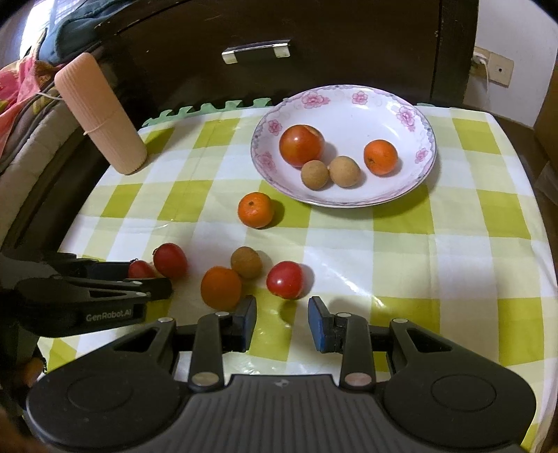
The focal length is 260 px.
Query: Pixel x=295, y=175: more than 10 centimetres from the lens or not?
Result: yes
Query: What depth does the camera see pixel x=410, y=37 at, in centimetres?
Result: 20.5 centimetres
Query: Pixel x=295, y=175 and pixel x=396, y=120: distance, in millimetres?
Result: 135 millimetres
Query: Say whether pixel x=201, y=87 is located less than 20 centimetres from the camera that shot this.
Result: no
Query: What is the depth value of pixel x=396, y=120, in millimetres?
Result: 247 millimetres
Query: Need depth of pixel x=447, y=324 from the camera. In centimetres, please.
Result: 16.1 centimetres
